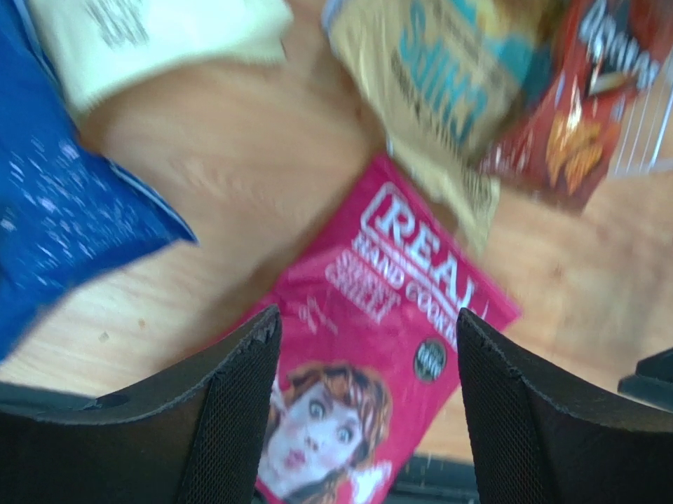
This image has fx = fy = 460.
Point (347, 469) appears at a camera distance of 31.8 centimeters.
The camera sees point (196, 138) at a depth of 32.8 centimeters.
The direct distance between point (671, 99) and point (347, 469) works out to 53.3 centimeters.
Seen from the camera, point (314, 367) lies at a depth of 31.0 centimeters.
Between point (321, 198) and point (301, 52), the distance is 11.2 centimeters.
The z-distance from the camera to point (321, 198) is 36.1 centimeters.
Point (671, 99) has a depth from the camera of 49.5 centimeters.
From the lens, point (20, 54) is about 23.1 centimeters away.
